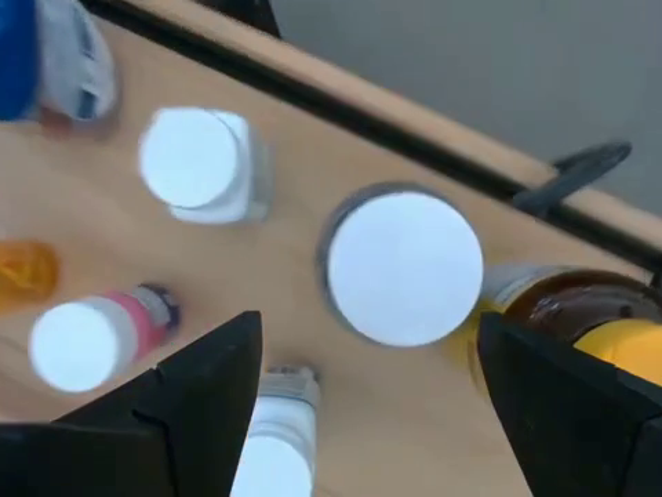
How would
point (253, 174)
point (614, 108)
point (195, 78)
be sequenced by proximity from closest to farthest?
point (253, 174), point (195, 78), point (614, 108)

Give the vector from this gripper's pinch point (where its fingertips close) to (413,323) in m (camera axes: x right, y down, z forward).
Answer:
(0.015, 0.005, 0.033)

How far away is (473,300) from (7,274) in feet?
0.735

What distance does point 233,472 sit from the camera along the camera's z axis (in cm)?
8.5

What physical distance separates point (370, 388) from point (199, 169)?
162 millimetres

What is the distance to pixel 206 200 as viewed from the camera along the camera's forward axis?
0.178 metres

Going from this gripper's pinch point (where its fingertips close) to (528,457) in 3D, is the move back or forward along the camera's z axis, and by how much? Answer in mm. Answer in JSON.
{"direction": "back", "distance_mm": 25}

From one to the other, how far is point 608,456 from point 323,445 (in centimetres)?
22.5

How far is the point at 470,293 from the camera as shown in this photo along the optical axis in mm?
141

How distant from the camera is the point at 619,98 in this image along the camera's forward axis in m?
1.126

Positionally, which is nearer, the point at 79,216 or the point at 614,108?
the point at 79,216

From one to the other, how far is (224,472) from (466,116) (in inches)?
46.53

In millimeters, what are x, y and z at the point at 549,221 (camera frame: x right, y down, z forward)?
(138, -17, 279)

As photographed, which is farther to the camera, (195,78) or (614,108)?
(614,108)

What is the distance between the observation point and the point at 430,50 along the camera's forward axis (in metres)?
1.139

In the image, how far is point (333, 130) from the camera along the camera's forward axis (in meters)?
0.259

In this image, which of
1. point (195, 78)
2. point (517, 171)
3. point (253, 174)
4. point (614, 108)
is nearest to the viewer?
point (253, 174)

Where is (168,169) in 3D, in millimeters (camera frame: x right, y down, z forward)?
(-65, -32, 178)

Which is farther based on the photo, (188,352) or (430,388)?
(430,388)

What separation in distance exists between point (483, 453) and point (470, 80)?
3.504 feet

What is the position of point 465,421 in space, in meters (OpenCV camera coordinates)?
(0.080, 0.103, 0.262)

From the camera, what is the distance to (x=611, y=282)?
0.510 ft

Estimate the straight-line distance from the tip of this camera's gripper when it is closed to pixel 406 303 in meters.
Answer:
0.036

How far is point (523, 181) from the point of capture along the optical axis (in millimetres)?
281

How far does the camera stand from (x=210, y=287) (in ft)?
0.869

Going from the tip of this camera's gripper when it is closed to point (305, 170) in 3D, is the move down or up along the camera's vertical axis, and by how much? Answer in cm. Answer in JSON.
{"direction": "up", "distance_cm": 6.5}

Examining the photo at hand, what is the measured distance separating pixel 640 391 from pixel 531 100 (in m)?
1.231
